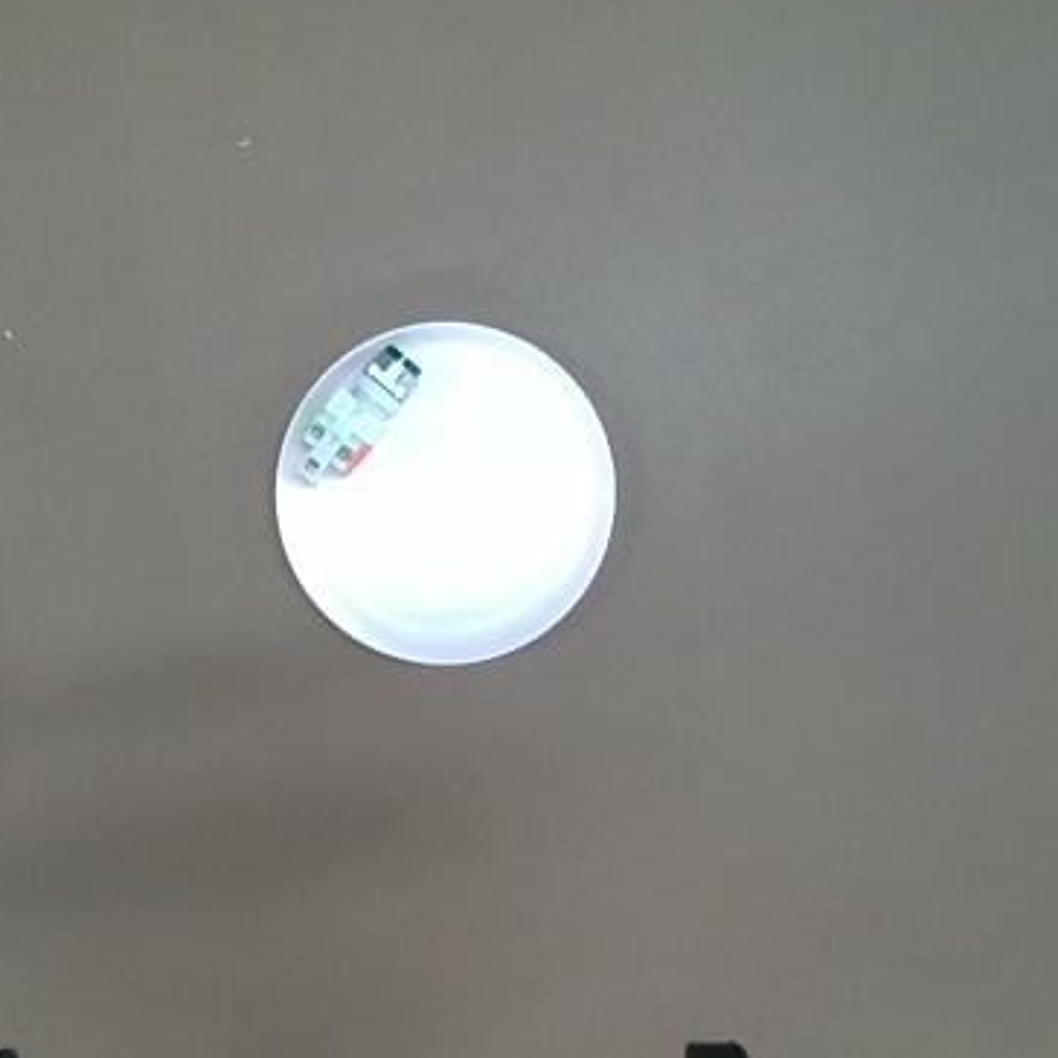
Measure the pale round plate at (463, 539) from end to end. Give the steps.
True size ≈ 18.4 cm
Edge pixels: (446, 324), (446, 664)
Size in the image = 664 − 324 = 340 px
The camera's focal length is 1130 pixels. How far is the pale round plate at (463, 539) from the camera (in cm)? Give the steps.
Depth = focal length × true size ÷ size in the image = 1130 × 18.4 ÷ 340 = 61.2 cm
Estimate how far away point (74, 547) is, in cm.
63.9
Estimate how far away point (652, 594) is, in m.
0.630
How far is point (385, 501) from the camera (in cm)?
62.6
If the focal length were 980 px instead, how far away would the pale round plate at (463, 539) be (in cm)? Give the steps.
Depth = focal length × true size ÷ size in the image = 980 × 18.4 ÷ 340 = 53.0 cm
